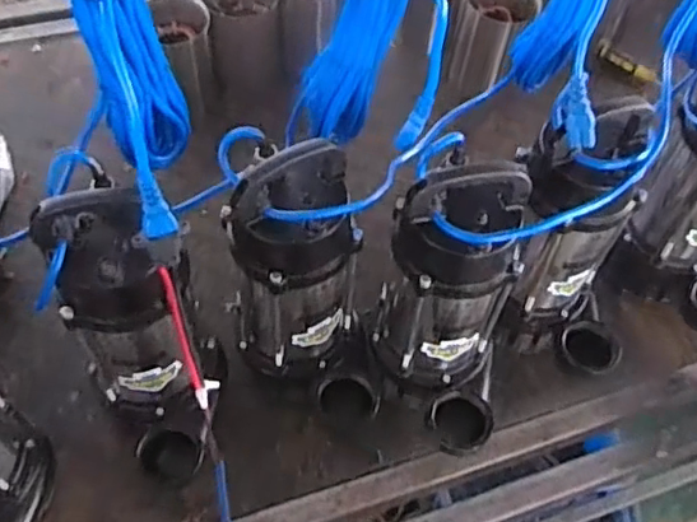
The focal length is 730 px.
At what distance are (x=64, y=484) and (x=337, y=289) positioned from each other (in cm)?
42.1

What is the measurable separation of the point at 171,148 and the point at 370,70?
0.213 m

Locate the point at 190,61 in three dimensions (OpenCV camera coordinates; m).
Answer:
(-0.242, -0.305, 1.120)

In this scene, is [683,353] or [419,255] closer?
[419,255]

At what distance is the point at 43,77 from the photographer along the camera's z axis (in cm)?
124.3

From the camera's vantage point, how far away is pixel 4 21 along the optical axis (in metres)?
1.338

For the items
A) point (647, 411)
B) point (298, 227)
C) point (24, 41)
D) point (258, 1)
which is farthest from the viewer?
point (24, 41)

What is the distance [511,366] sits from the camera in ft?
3.285

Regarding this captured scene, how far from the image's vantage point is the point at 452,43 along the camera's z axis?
1252 mm

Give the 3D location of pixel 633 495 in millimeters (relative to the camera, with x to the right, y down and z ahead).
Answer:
(610, 503, 1552)

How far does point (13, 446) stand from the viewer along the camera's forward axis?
0.778 metres

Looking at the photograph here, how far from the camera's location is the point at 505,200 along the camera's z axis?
70.4cm

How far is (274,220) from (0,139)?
2.275 ft

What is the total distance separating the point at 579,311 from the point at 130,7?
644 millimetres

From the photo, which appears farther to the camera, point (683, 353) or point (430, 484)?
point (683, 353)

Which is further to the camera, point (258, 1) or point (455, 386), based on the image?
point (258, 1)

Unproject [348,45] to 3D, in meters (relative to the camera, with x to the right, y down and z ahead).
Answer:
(0.000, -0.197, 0.665)

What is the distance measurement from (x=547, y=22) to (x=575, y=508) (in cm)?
111.6

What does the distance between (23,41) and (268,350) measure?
0.824 meters

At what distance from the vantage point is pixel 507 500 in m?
0.890

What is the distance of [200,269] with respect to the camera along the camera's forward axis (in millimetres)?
1027

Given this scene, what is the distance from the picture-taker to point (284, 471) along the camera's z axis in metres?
0.901

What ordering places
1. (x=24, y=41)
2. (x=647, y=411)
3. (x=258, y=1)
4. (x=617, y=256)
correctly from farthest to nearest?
(x=24, y=41)
(x=258, y=1)
(x=617, y=256)
(x=647, y=411)
